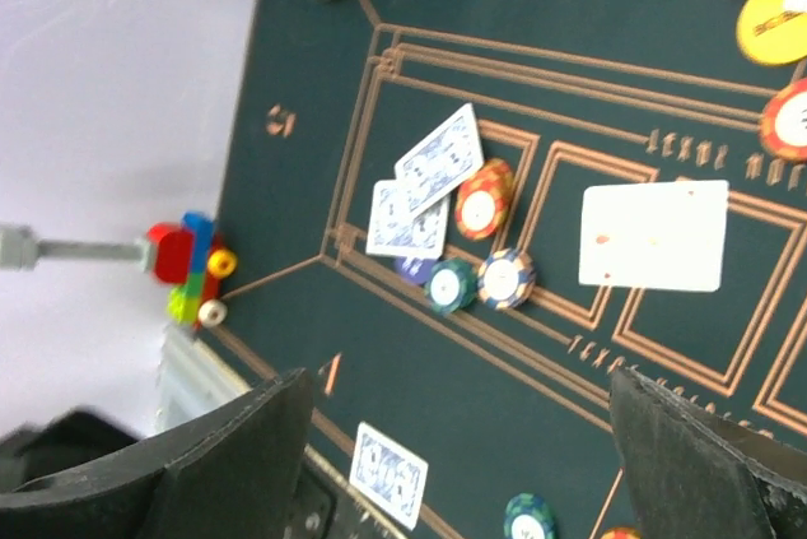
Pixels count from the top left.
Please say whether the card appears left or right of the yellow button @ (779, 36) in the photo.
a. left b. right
a
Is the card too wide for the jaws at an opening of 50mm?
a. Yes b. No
a
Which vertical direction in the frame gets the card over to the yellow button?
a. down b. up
b
